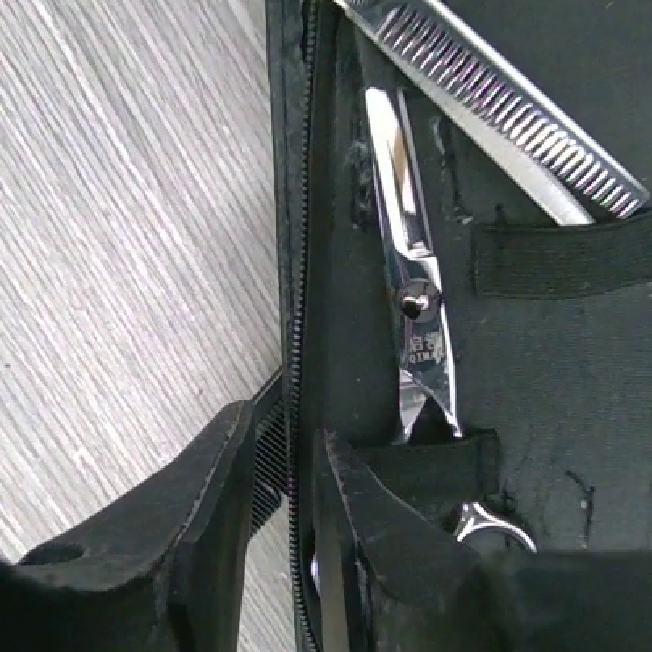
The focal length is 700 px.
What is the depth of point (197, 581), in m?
0.09
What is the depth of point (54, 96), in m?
0.15
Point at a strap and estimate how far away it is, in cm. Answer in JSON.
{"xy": [554, 262], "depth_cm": 14.8}
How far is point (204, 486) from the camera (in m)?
0.10
